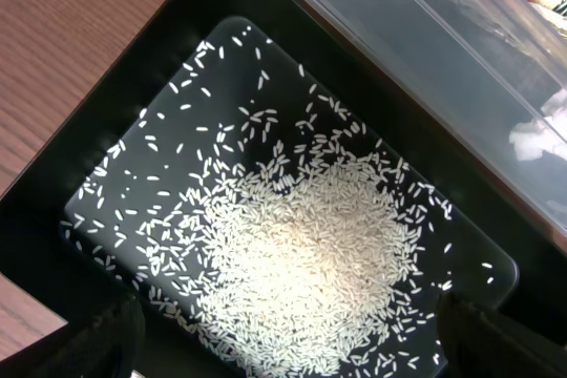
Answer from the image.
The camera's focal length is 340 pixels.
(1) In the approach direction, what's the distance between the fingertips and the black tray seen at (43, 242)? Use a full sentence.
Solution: Counting only the direction the gripper points, the black tray seen at (43, 242) is ahead of the jaw tips by 9.0 centimeters.
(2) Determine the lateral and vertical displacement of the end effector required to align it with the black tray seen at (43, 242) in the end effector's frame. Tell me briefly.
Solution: You'd move 13.9 centimeters left and 4.0 centimeters down.
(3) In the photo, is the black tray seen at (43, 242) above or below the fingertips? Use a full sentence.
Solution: In the photo, the black tray seen at (43, 242) is above the fingertips.
